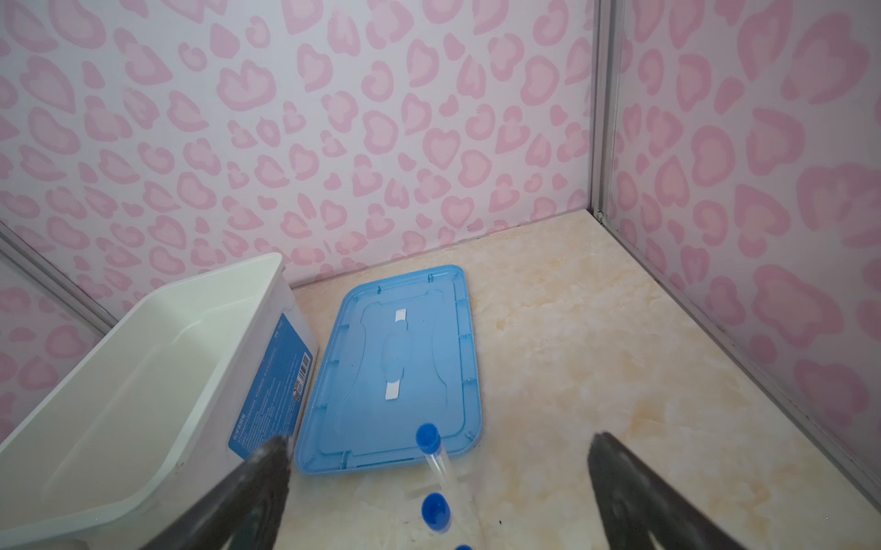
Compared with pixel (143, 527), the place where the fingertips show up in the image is higher.
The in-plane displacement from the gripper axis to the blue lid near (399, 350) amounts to 5.6 centimeters left and 22.9 centimeters down.
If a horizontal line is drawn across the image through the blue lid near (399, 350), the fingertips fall below it.
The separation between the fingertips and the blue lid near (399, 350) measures 40.0 centimeters.
